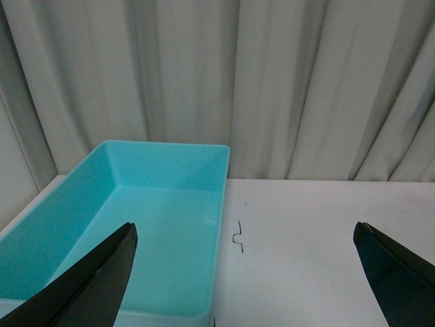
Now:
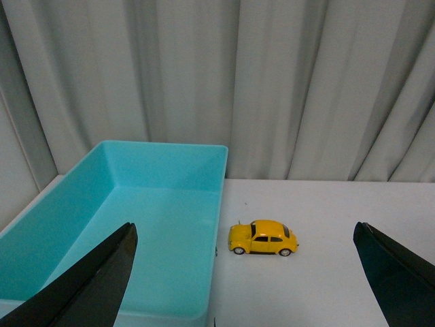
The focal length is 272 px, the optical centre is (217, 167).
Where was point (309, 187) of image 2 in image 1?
[309, 186]
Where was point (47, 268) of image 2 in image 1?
[48, 268]
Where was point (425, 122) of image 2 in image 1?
[425, 121]
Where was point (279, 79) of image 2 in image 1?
[280, 79]
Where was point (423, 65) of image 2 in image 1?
[423, 64]
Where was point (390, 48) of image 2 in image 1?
[390, 47]
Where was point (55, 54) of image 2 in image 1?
[55, 54]
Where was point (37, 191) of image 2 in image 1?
[37, 191]
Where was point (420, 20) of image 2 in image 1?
[420, 19]
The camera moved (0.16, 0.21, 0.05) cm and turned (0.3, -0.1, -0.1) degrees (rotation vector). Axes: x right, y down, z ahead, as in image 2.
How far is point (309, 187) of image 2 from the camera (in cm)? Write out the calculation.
Match in image 1: (309, 186)
Lens distortion: small
With the camera's turn undone = (309, 186) rotated by (-0.3, 0.1, 0.1) degrees = (310, 188)
Disparity in x = 310 − 309 = 1 px, too small to triangulate
Depth ≈ 56.8 cm
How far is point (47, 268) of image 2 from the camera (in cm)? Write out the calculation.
Match in image 1: (48, 268)
Lens distortion: small
With the camera's turn undone = (48, 268) rotated by (-0.3, 0.1, 0.1) degrees = (48, 269)
Disparity in x = 48 − 47 = 1 px, too small to triangulate
Depth ≈ 37.0 cm
